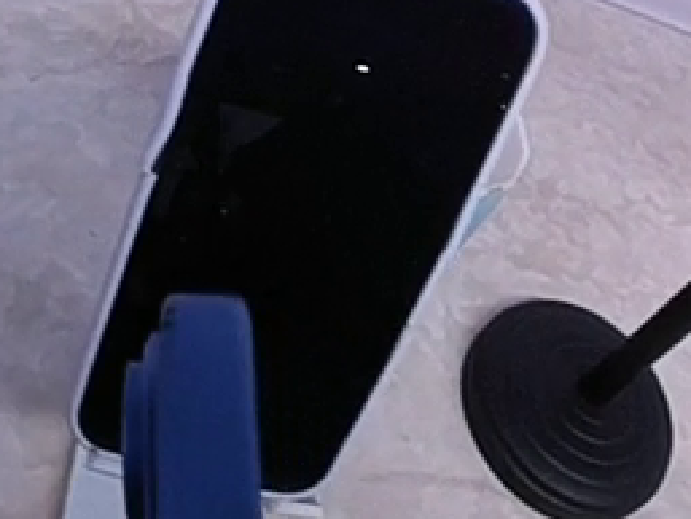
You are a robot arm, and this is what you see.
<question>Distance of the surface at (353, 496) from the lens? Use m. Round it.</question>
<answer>Approx. 0.37m.</answer>
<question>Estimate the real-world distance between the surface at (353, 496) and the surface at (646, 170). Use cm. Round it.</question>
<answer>Approx. 32cm.</answer>
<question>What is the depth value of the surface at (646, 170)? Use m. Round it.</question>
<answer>Approx. 0.59m.</answer>
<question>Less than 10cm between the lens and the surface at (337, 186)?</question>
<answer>No.</answer>
